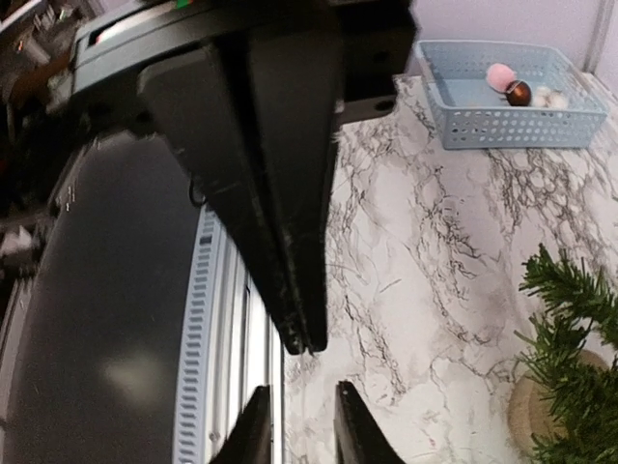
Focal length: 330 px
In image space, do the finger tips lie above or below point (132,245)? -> Below.
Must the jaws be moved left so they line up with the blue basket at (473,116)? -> No.
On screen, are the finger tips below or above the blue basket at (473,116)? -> Below.
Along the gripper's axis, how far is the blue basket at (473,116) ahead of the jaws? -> 35.2 centimetres.
